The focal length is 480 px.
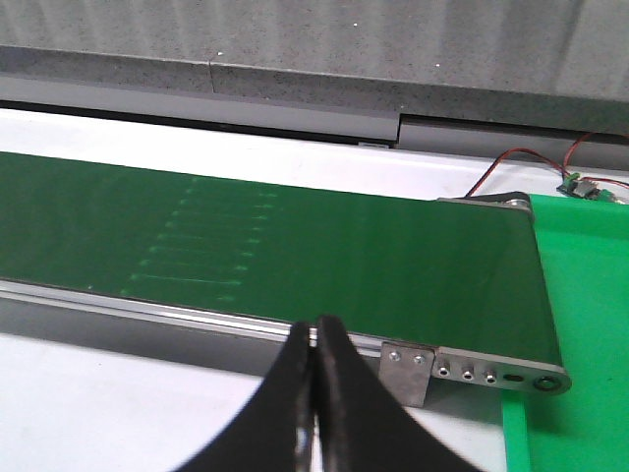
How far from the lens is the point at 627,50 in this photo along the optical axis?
581 millimetres

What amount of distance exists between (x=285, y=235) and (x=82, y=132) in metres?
0.39

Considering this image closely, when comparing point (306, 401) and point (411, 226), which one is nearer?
point (306, 401)

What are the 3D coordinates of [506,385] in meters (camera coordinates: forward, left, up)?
(0.304, -0.122, -0.100)

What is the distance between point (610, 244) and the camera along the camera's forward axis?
463 millimetres

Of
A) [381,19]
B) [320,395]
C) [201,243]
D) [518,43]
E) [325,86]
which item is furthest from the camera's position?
[381,19]

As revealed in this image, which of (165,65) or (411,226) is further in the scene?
(165,65)

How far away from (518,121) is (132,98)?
0.46 meters

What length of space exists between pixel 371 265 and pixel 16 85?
55.3 cm

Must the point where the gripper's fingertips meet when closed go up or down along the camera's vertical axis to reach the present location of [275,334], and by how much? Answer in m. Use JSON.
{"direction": "down", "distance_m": 0.042}

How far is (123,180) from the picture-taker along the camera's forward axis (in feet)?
1.43

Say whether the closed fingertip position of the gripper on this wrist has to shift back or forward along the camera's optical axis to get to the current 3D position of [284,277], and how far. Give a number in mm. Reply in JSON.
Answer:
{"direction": "forward", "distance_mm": 234}

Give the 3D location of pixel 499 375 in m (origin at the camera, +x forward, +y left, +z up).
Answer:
(0.300, -0.116, -0.093)

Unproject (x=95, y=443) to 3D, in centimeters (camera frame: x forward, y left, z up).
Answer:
(32.7, 14.4, -14.7)

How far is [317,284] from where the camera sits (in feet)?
1.13

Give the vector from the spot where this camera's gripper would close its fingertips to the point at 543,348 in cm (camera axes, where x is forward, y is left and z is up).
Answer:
(18.7, -14.1, -4.5)

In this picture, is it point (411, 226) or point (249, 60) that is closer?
point (411, 226)

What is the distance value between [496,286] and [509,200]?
0.10m

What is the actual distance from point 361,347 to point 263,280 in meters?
0.08

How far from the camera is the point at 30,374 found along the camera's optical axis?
1.203 feet

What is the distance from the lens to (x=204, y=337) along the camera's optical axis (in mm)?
373

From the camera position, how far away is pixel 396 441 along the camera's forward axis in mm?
67

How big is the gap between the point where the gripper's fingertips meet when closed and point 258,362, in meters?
0.26

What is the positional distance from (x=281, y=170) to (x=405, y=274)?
25.4 centimetres

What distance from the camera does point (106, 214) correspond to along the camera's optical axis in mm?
402

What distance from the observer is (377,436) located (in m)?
0.07

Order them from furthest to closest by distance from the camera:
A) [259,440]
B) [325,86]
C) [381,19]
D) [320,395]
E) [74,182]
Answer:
[381,19] → [325,86] → [74,182] → [320,395] → [259,440]
